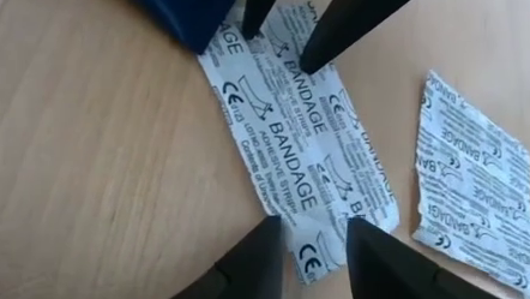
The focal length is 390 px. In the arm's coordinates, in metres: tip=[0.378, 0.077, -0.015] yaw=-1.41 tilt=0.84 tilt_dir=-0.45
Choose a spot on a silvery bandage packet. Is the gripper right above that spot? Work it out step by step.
Silvery bandage packet: pixel (296, 145)
Where the gripper would land: (302, 237)
Gap right in the image ≈ -0.002 m
Gap up in the image ≈ 0.029 m
Image right, in the arm's axes = (cos(yaw), sin(yaw)) = (cos(-1.41), sin(-1.41)) = (0.160, -0.987)
Image up, in the arm's axes = (-sin(yaw), cos(yaw)) = (0.987, 0.160)
Move = gap right × image right + gap up × image up = -0.002 × (0.160, -0.987) + 0.029 × (0.987, 0.160) = (0.028, 0.007) m
New position = tip + move = (0.378, 0.077) + (0.028, 0.007) = (0.406, 0.084) m
Distance to move = √(0.028² + 0.007²) = 0.029 m
Lined up (within 0.02 m)? 0.029 ≥ 0.02, so no
